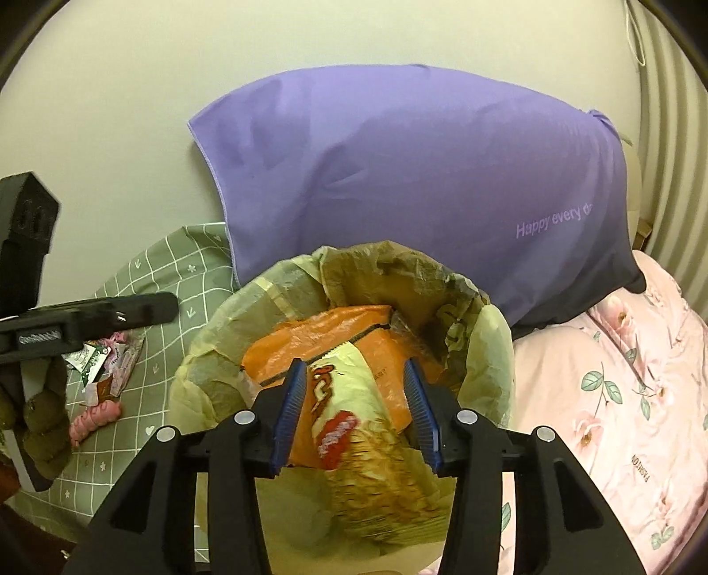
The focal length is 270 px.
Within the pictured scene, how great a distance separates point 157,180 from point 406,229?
389 mm

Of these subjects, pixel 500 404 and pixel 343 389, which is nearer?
pixel 500 404

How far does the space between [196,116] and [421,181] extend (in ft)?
1.04

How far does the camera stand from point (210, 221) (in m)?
0.40

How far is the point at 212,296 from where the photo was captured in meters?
0.34

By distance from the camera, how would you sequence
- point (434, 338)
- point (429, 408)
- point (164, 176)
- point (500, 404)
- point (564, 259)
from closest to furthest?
point (429, 408) < point (500, 404) < point (434, 338) < point (164, 176) < point (564, 259)

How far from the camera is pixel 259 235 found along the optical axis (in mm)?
297

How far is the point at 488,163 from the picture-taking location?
1.077ft

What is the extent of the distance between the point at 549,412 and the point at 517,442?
1.361 ft

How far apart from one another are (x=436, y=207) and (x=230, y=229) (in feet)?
0.87

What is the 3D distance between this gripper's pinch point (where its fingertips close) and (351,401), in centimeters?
2.3

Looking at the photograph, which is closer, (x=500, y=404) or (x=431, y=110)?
(x=500, y=404)

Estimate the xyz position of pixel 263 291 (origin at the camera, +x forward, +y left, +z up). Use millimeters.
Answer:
(212, 72, 5)

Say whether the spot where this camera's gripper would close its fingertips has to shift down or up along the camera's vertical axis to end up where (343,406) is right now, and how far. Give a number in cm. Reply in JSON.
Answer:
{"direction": "down", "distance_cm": 2.1}

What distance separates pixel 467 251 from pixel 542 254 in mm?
192

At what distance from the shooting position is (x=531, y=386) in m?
0.38

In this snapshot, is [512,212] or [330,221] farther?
[512,212]

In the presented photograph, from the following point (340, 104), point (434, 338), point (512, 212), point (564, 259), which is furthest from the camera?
point (564, 259)

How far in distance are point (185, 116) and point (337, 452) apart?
0.45m

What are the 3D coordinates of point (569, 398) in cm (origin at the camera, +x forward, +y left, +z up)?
(34.8, -38.2, -17.9)

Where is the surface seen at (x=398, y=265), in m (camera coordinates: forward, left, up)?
(0.196, -0.032, 0.023)

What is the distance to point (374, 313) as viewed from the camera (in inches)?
8.26

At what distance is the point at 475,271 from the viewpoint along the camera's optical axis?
410 mm

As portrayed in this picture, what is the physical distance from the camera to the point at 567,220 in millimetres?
420

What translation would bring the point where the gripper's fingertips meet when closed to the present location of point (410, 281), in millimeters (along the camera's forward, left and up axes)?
(65, -40, 48)

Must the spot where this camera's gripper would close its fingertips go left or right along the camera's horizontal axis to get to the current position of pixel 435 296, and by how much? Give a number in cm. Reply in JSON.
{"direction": "right", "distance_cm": 5.5}

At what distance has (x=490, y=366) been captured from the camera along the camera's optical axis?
0.12 metres
